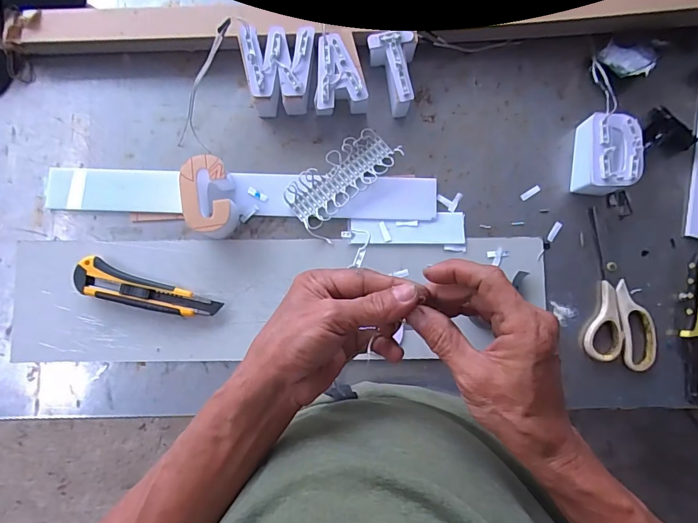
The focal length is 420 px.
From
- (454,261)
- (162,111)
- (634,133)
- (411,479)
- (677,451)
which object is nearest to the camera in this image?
(411,479)

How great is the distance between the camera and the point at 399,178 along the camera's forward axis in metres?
0.497

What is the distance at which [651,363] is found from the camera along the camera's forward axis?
48.2 cm

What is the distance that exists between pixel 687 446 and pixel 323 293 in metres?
1.436

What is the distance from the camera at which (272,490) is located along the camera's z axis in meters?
0.268

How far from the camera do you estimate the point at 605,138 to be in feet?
1.537

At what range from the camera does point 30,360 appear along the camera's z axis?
481 mm

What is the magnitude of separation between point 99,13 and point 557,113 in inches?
21.64

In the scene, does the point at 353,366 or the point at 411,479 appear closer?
the point at 411,479

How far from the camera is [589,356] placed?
49.2 cm

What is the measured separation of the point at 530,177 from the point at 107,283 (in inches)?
19.94

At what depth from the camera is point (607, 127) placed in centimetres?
46.9

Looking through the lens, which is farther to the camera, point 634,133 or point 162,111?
point 162,111

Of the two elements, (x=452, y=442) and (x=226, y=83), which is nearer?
(x=452, y=442)

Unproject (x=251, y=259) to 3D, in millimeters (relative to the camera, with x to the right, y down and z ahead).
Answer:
(-112, -2, 490)

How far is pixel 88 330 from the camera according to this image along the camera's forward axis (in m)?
0.482

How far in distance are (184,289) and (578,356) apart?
461 millimetres

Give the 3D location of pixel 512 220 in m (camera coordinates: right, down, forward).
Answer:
(0.194, -0.049, 0.506)

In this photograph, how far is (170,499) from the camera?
0.890ft

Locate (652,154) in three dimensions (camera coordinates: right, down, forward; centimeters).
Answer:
(36.5, -12.8, 51.0)

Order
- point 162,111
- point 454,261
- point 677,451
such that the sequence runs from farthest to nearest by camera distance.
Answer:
point 677,451, point 162,111, point 454,261

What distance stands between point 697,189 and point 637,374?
9.14 inches

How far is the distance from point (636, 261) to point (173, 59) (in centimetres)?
60.3
